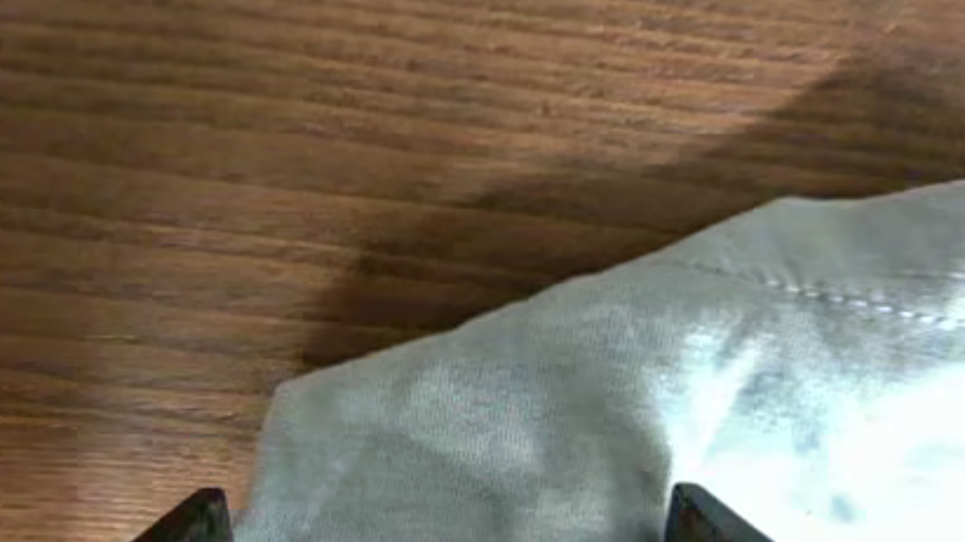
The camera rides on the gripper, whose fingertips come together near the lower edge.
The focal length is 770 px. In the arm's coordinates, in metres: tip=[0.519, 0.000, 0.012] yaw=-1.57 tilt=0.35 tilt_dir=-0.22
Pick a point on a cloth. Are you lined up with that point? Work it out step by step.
Cloth: pixel (905, 362)
Spot straight below the gripper: (445, 515)
Gap right in the picture: about 0.063 m
Gap up in the picture: about 0.019 m
Picture right, in the arm's axes = (cos(yaw), sin(yaw)) = (cos(-1.57), sin(-1.57)) = (0.001, -1.000)
Picture up, in the arm's axes = (-sin(yaw), cos(yaw)) = (1.000, 0.001)
Move = gap right * picture right + gap up * picture up = 0.063 * (0.001, -1.000) + 0.019 * (1.000, 0.001) = (0.019, -0.063) m
Goal = tip + move = (0.519, 0.000) + (0.019, -0.063) = (0.538, -0.063) m
Length of the move = sqrt(0.019^2 + (-0.063)^2) = 0.066 m
Lined up (within 0.02 m)? 0.066 >= 0.02, so no
